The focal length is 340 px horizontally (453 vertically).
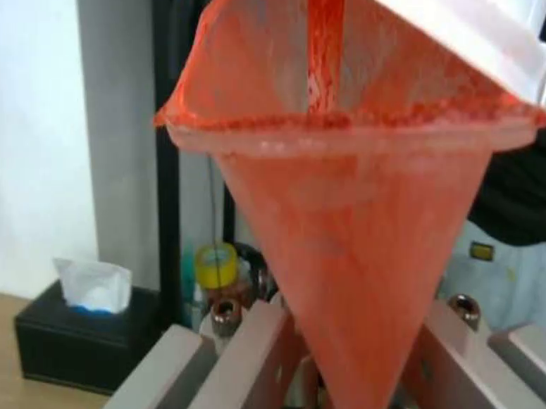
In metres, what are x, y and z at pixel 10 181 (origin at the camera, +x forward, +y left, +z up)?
(0.724, 0.538, 0.035)

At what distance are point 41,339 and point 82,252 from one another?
0.182 m

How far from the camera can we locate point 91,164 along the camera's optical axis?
0.694 meters

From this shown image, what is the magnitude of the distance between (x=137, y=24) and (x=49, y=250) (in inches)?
16.28

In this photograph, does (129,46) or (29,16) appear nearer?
(29,16)

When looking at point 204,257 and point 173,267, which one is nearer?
point 173,267

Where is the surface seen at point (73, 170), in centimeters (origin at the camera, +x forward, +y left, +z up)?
(69.3, 39.4, 5.0)

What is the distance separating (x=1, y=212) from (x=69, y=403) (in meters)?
0.370

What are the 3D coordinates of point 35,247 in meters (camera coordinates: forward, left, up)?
(0.754, 0.510, -0.069)

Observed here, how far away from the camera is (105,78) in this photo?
2.290 feet

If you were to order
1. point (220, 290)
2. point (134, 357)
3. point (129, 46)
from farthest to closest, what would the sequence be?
1. point (220, 290)
2. point (129, 46)
3. point (134, 357)

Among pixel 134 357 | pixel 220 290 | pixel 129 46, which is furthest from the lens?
pixel 220 290

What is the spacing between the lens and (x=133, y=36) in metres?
0.758

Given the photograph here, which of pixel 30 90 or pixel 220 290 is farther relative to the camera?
pixel 220 290

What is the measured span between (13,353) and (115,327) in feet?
0.759

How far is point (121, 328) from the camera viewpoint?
1.959ft

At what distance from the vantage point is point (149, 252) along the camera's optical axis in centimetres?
92.8

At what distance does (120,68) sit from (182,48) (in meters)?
0.151

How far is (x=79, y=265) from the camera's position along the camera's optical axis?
1.985 ft

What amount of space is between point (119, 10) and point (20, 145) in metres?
0.283

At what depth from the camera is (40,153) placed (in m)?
0.696

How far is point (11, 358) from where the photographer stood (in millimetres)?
651

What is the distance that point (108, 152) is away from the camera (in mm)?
736
